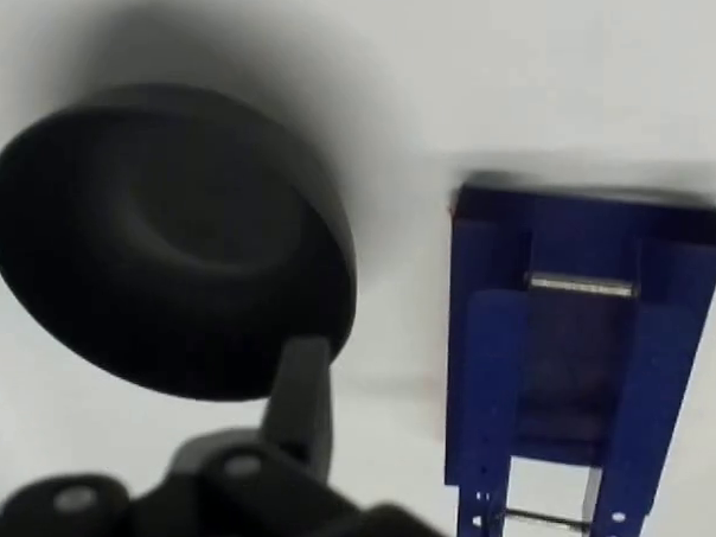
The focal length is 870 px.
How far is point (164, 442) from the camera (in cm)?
56.6
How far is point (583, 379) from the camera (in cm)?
46.0
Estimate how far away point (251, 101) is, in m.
0.406
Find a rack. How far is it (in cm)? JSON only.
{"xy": [492, 366], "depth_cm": 43.5}
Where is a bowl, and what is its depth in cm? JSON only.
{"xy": [196, 213], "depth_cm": 44.8}
